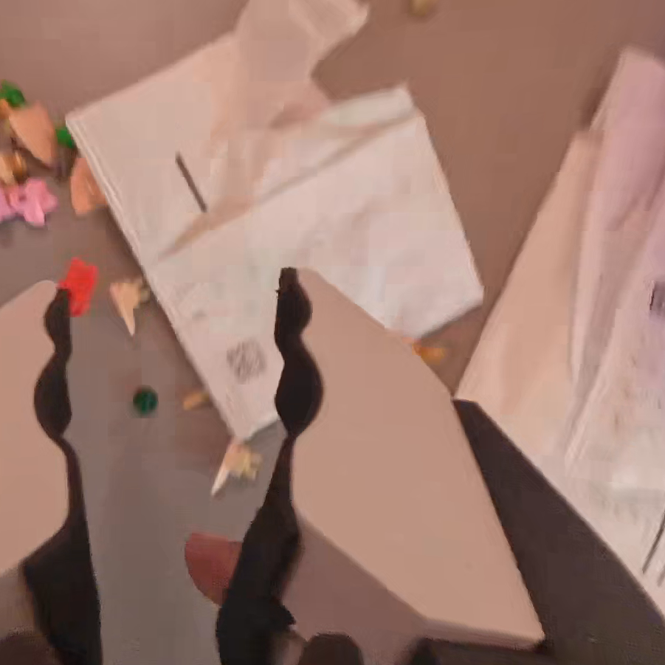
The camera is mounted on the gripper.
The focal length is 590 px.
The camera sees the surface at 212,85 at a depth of 17.4 centimetres.
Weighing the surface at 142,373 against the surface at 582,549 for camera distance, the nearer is the surface at 582,549.
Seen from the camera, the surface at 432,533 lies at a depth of 7.6 centimetres.
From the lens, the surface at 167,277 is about 17.6 centimetres away.
